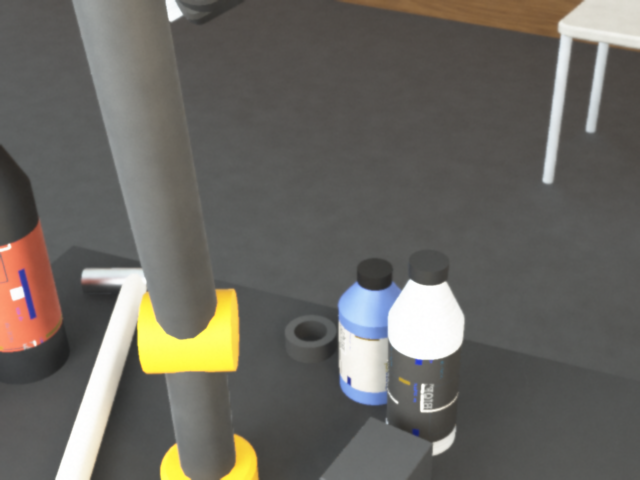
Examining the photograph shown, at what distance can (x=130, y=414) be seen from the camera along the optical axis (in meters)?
0.772

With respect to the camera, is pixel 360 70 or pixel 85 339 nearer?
pixel 85 339

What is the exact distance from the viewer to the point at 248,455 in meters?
0.680

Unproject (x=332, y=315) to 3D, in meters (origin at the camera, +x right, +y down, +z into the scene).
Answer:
(0.013, 0.077, 0.884)

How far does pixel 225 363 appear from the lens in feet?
1.928

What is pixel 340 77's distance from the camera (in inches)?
124.89

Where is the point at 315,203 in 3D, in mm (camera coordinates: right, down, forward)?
(-12, -101, 2411)

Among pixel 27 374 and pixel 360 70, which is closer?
pixel 27 374

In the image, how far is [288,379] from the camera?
805 millimetres

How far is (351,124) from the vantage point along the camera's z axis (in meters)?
2.834

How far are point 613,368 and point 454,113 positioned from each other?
1287 millimetres

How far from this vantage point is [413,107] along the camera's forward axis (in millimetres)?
2933

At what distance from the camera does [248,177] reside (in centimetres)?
254.9

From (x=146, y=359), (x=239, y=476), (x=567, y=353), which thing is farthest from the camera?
(x=567, y=353)

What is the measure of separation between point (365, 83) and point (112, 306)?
2.331 meters

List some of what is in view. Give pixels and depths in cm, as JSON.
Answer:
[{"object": "bottle", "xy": [366, 332], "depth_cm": 73.0}]

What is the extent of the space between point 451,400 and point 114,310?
358 millimetres

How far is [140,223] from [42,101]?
2.746 metres
